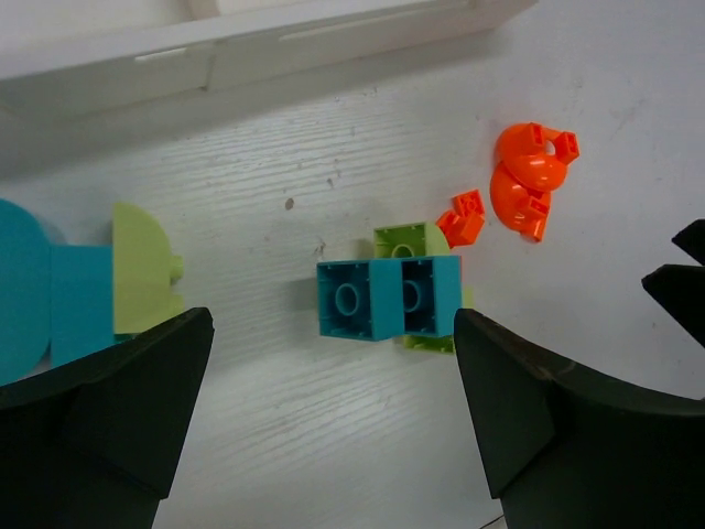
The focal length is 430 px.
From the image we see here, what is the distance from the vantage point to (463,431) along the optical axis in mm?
249

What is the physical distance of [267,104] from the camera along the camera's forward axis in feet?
0.68

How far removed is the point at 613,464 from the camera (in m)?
0.06

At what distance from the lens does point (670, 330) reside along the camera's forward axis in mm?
328

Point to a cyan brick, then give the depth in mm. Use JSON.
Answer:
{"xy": [368, 300], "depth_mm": 171}

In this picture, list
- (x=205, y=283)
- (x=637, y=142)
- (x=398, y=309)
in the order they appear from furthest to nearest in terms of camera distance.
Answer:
(x=637, y=142) > (x=205, y=283) > (x=398, y=309)

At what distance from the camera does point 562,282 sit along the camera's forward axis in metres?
0.28

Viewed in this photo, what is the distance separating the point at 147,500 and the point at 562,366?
101 millimetres

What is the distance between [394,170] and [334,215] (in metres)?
0.04

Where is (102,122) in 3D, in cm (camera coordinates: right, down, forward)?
(-10.5, -6.2, 17.8)

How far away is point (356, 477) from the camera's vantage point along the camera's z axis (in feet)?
0.73

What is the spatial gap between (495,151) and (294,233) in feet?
0.45

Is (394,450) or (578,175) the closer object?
(394,450)

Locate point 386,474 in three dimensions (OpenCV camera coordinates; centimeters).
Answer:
(1.7, 10.9, 22.9)

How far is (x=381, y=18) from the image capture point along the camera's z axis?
174 mm

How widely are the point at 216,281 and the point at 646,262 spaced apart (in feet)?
1.00

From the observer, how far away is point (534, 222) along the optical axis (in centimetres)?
26.1

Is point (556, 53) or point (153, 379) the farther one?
point (556, 53)
